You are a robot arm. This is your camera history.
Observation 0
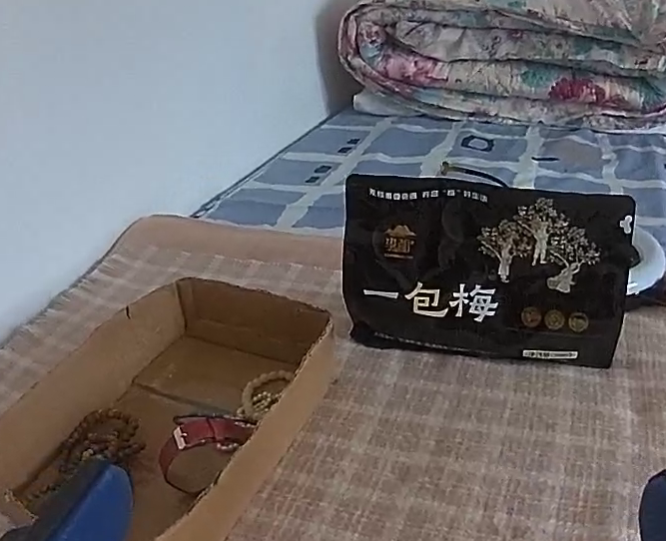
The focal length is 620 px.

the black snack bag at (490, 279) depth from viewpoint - 49 centimeters
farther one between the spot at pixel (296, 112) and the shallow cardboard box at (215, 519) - the spot at pixel (296, 112)
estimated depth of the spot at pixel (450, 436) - 43 centimeters
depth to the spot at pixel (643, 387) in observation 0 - 46 centimeters
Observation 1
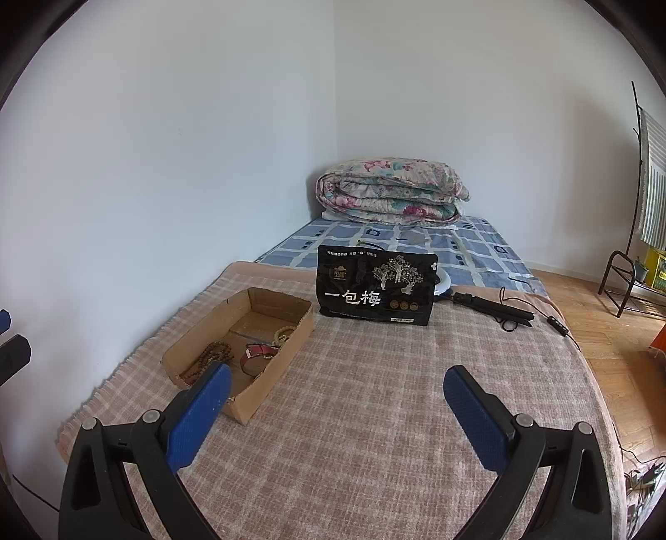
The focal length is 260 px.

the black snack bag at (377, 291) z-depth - 51 centimeters
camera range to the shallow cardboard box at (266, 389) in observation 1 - 36 centimeters
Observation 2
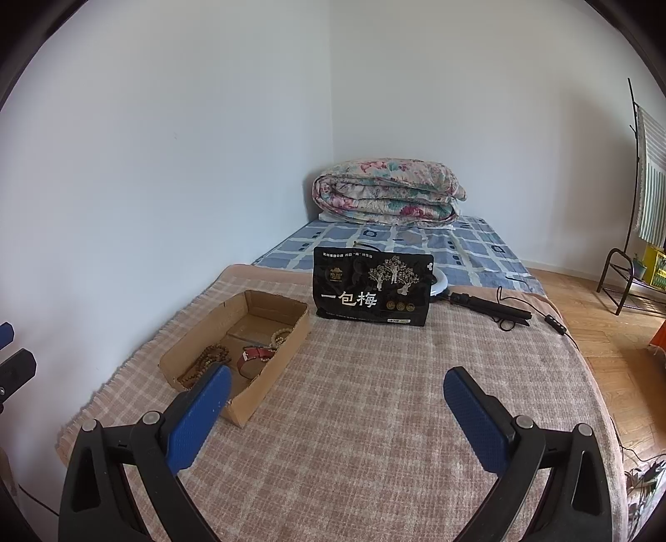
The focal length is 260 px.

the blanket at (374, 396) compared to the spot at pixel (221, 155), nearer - the blanket at (374, 396)
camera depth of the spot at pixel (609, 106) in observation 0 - 111 centimeters
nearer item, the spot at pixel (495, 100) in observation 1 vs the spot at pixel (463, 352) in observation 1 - the spot at pixel (463, 352) in observation 1
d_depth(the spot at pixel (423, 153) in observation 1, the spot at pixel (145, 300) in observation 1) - 94 centimeters
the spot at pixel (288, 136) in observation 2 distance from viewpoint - 97 centimeters
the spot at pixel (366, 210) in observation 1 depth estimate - 121 centimeters
